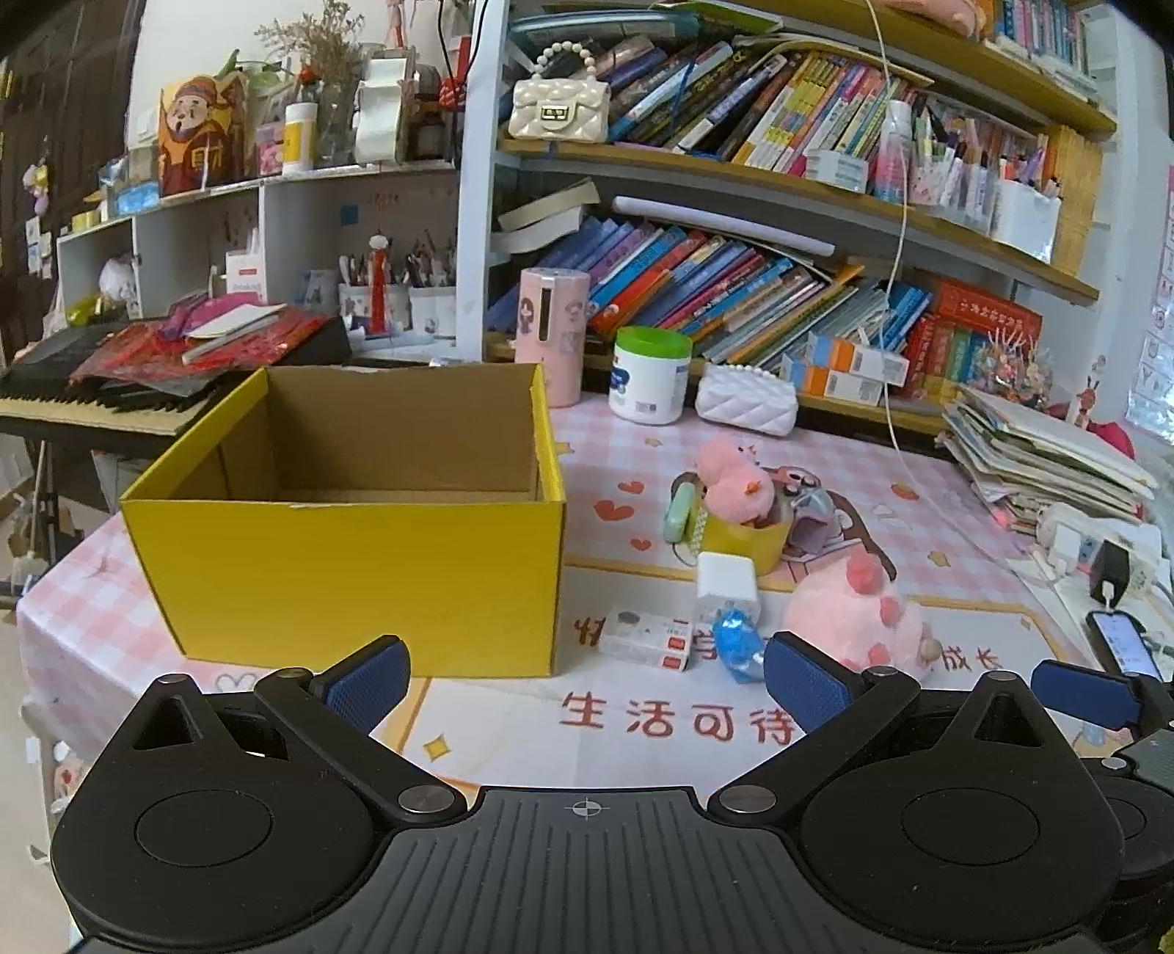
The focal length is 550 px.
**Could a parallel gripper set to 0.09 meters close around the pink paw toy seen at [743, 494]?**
yes

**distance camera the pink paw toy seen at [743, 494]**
0.400 meters

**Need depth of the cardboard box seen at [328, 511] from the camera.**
0.232 meters

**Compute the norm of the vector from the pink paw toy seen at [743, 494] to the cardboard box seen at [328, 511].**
0.289 meters

